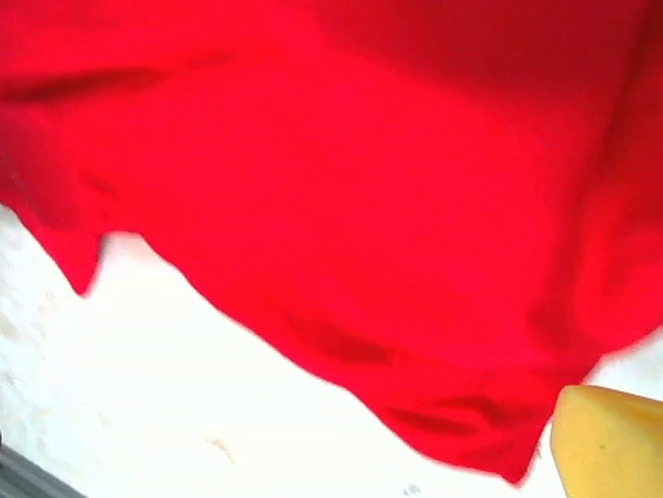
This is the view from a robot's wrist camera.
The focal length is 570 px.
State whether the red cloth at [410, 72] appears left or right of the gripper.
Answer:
I'd say right.
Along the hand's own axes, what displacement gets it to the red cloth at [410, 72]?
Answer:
It's 45 millimeters to the right, 29 millimeters up and 117 millimeters forward.
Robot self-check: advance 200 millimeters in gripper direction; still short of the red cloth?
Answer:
no
